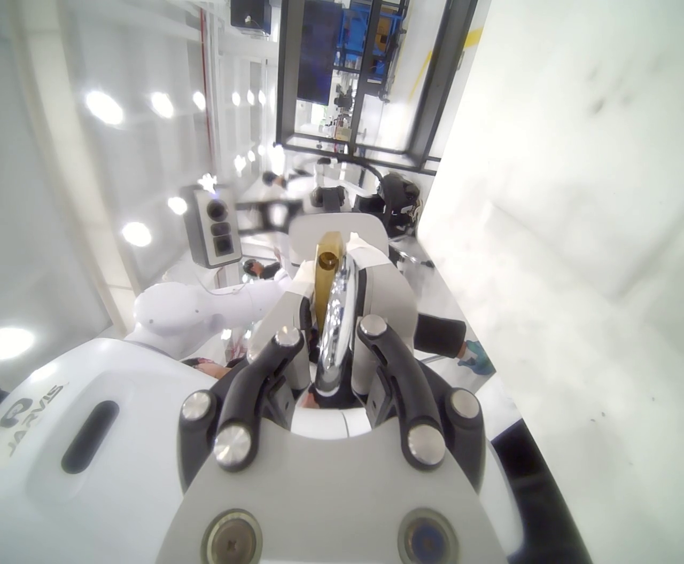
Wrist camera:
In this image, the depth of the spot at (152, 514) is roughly 0.21 m.
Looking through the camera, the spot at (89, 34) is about 2.73 m away.
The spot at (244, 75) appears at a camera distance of 4.82 m.
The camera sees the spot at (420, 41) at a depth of 2.53 m.
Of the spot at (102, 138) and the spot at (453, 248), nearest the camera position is the spot at (453, 248).
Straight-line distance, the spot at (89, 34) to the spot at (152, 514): 5.01 m.
